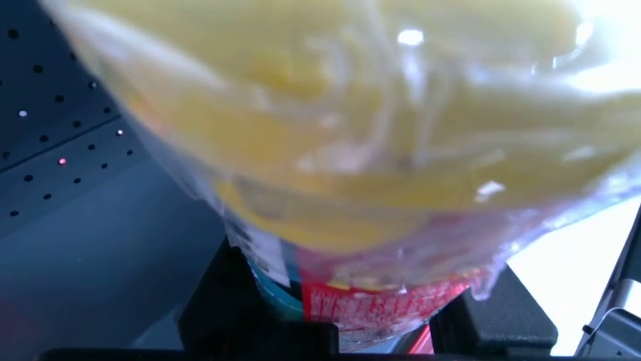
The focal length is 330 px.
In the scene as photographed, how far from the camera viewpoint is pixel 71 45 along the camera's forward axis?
0.24 m

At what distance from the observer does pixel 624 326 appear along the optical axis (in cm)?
37.3
